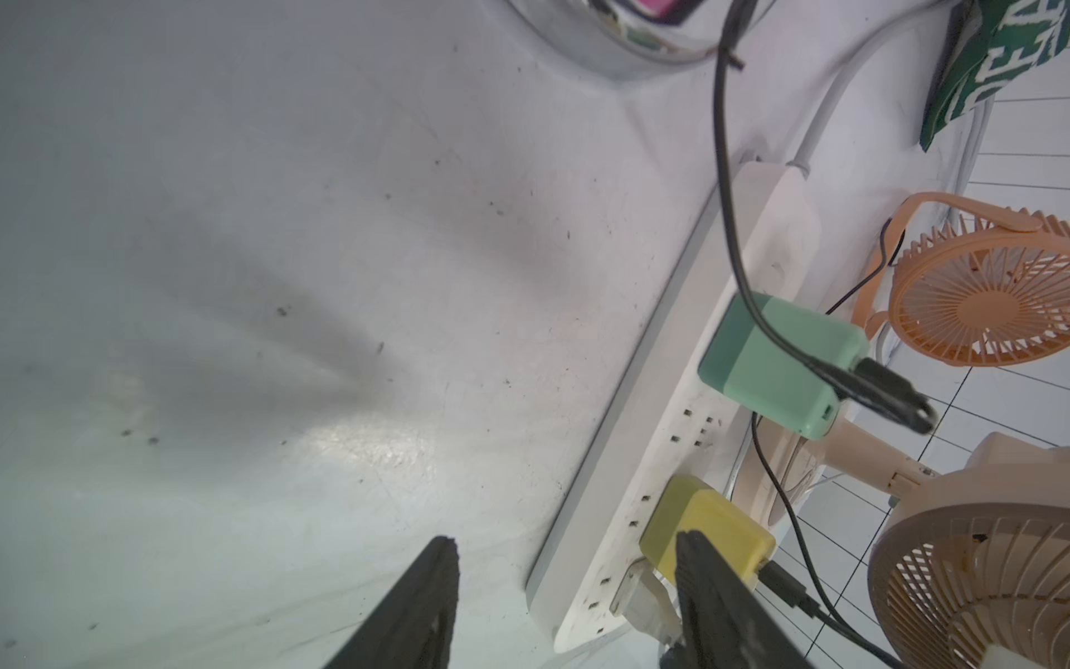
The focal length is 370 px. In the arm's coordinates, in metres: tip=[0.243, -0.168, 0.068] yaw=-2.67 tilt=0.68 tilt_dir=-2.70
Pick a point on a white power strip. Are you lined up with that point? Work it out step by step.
White power strip: at (665, 428)
Going straight down, the gripper lands at: (451, 430)
Error right in the image ≈ 0.089 m
Error up in the image ≈ -0.028 m
Image right, in the arm's axes = (cos(yaw), sin(yaw)) = (cos(-2.67), sin(-2.67)) = (-0.891, -0.454)
Image up, in the arm's axes = (-sin(yaw), cos(yaw)) = (0.454, -0.891)
Move = error right × image right + error up × image up = 0.089 × (-0.891, -0.454) + (-0.028) × (0.454, -0.891) = (-0.092, -0.015) m
New position = tip + move = (0.243, -0.168) + (-0.092, -0.015) = (0.151, -0.183) m
Distance to move = √((-0.092)² + (-0.015)²) = 0.093 m
Lined up (within 0.02 m)? 0.093 ≥ 0.02, so no
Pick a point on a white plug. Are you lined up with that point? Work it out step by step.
White plug: at (636, 591)
Going straight down, the gripper lands at: (451, 430)
Error right in the image ≈ 0.078 m
Error up in the image ≈ -0.126 m
Image right, in the arm's axes = (cos(yaw), sin(yaw)) = (cos(-2.67), sin(-2.67)) = (-0.891, -0.454)
Image up, in the arm's axes = (-sin(yaw), cos(yaw)) = (0.454, -0.891)
Move = error right × image right + error up × image up = 0.078 × (-0.891, -0.454) + (-0.126) × (0.454, -0.891) = (-0.127, 0.077) m
New position = tip + move = (0.243, -0.168) + (-0.127, 0.077) = (0.116, -0.091) m
Distance to move = √((-0.127)² + 0.077²) = 0.149 m
Lined up (within 0.02 m)? 0.149 ≥ 0.02, so no
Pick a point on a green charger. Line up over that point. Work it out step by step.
Green charger: at (776, 365)
Going straight down, the gripper lands at: (451, 430)
Error right in the image ≈ 0.122 m
Error up in the image ≈ 0.004 m
Image right, in the arm's axes = (cos(yaw), sin(yaw)) = (cos(-2.67), sin(-2.67)) = (-0.891, -0.454)
Image up, in the arm's axes = (-sin(yaw), cos(yaw)) = (0.454, -0.891)
Move = error right × image right + error up × image up = 0.122 × (-0.891, -0.454) + 0.004 × (0.454, -0.891) = (-0.107, -0.059) m
New position = tip + move = (0.243, -0.168) + (-0.107, -0.059) = (0.136, -0.227) m
Distance to move = √((-0.107)² + (-0.059)²) = 0.122 m
Lined up to begin with (within 0.02 m)? 0.122 ≥ 0.02, so no
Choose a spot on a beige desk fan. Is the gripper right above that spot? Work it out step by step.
Beige desk fan: at (979, 584)
Going straight down, the gripper lands at: (451, 430)
Error right in the image ≈ 0.288 m
Error up in the image ≈ -0.173 m
Image right, in the arm's axes = (cos(yaw), sin(yaw)) = (cos(-2.67), sin(-2.67)) = (-0.891, -0.454)
Image up, in the arm's axes = (-sin(yaw), cos(yaw)) = (0.454, -0.891)
Move = error right × image right + error up × image up = 0.288 × (-0.891, -0.454) + (-0.173) × (0.454, -0.891) = (-0.335, 0.023) m
New position = tip + move = (0.243, -0.168) + (-0.335, 0.023) = (-0.092, -0.145) m
Distance to move = √((-0.335)² + 0.023²) = 0.336 m
Lined up (within 0.02 m)? 0.336 ≥ 0.02, so no
